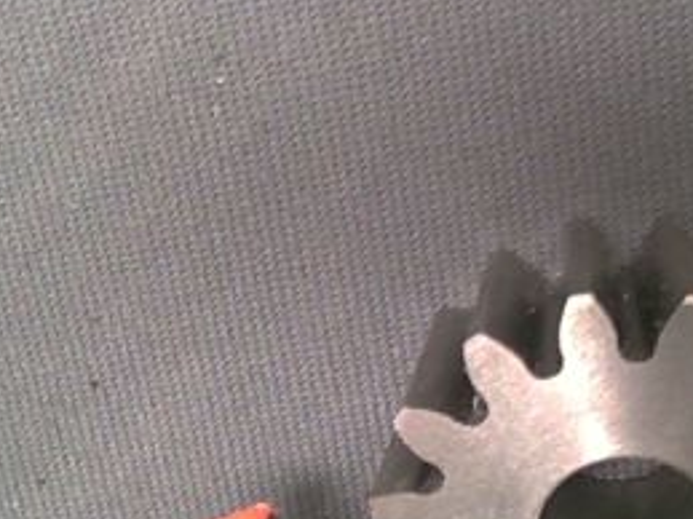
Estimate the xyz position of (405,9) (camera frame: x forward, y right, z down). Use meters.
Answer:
(0.097, 0.006, -0.023)

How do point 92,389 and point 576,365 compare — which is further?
point 92,389

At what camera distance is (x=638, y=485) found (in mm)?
96

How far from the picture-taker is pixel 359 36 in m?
0.098

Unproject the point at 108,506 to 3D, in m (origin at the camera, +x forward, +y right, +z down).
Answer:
(0.118, -0.026, 0.028)

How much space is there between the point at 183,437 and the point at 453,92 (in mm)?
47

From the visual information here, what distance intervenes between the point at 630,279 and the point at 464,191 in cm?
1.8

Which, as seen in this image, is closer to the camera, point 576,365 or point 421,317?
point 576,365

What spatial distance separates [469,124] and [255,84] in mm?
21

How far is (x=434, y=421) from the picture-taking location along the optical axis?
3.17 inches

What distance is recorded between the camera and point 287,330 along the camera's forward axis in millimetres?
108

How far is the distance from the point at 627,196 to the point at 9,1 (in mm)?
62

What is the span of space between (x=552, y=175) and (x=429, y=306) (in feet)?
0.059

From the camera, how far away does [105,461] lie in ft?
0.381

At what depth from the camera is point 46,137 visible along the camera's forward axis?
10.7 centimetres

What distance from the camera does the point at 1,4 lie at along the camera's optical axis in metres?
0.105

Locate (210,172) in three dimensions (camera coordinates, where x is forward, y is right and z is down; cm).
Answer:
(10.5, -1.3, -0.9)

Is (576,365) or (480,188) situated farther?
(480,188)

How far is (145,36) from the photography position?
0.336 ft

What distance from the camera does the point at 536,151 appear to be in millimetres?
97

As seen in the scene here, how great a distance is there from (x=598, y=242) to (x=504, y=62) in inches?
0.75
